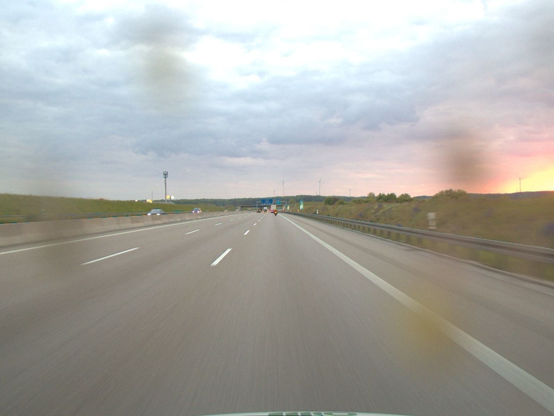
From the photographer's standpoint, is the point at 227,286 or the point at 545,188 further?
the point at 545,188

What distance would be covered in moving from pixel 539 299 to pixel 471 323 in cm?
280

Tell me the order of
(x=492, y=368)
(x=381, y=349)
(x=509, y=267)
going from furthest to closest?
(x=509, y=267), (x=381, y=349), (x=492, y=368)

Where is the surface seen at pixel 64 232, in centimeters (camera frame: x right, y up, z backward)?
(-1021, -111, -2694)

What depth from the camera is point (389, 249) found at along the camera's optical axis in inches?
813

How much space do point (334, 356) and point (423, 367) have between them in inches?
35.8

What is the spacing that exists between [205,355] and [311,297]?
158 inches

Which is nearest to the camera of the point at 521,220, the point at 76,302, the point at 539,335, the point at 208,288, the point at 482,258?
the point at 539,335

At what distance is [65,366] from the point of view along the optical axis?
17.8 feet

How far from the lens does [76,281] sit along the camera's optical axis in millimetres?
11646

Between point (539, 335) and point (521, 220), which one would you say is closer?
point (539, 335)

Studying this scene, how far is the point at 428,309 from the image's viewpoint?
8.62m

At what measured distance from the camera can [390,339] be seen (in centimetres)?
658

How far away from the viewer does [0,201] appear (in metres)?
71.5

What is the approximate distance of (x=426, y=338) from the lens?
6.70 m

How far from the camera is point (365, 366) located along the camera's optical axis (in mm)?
5435

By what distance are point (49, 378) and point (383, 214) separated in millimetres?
41483

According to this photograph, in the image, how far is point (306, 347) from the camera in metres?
6.16

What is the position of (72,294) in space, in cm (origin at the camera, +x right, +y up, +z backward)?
(-357, -145, -983)

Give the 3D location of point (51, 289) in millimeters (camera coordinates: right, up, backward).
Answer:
(-4197, -1443, -10440)

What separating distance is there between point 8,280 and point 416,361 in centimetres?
931

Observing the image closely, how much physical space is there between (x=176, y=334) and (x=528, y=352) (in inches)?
159

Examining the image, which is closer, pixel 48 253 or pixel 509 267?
pixel 509 267
